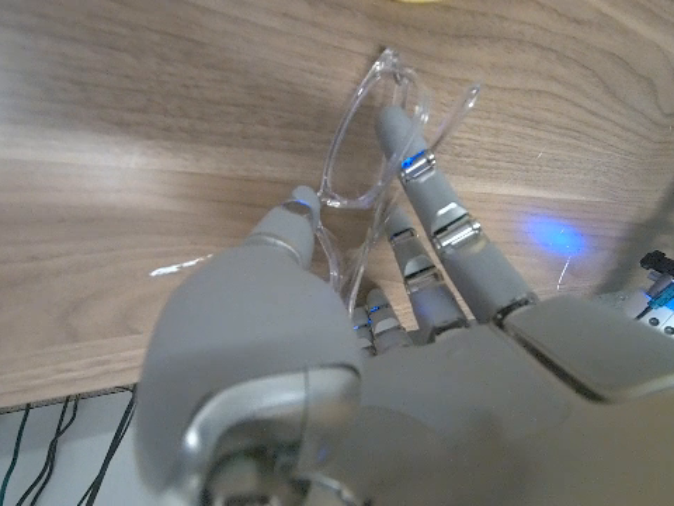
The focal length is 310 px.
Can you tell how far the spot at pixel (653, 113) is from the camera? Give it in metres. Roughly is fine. The camera is 0.28 m from the spot at pixel (653, 113).
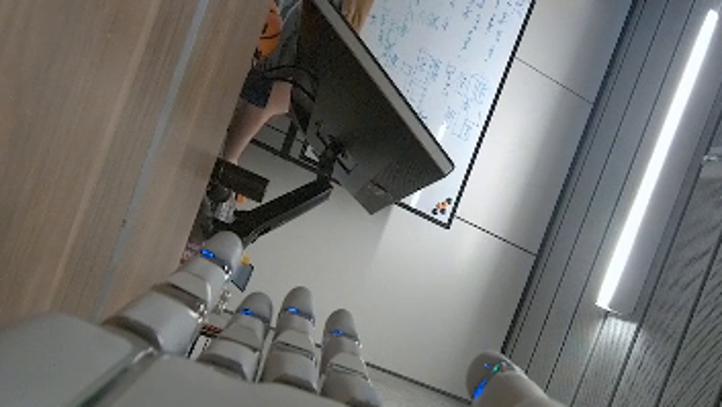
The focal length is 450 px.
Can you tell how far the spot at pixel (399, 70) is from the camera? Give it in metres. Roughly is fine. The camera is 2.22 m from the spot at pixel (399, 70).
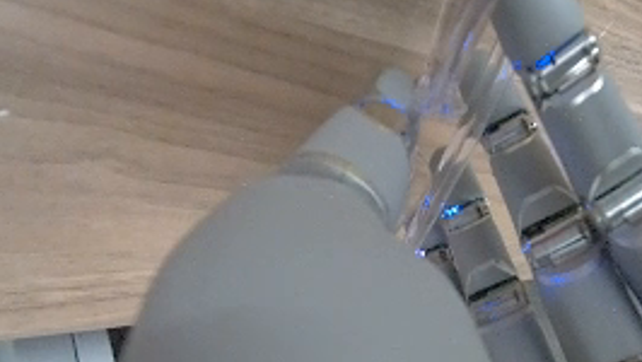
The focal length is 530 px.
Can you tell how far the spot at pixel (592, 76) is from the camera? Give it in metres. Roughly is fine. The camera is 0.10 m from the spot at pixel (592, 76).
